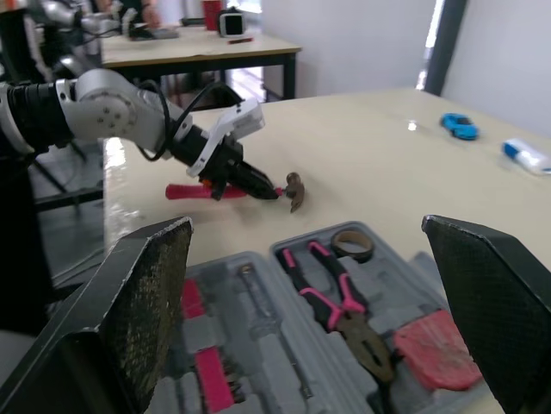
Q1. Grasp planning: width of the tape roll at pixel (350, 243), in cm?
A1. 4.4

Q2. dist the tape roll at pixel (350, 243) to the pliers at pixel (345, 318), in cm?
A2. 10.2

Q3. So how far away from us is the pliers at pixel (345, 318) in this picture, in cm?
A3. 27.8

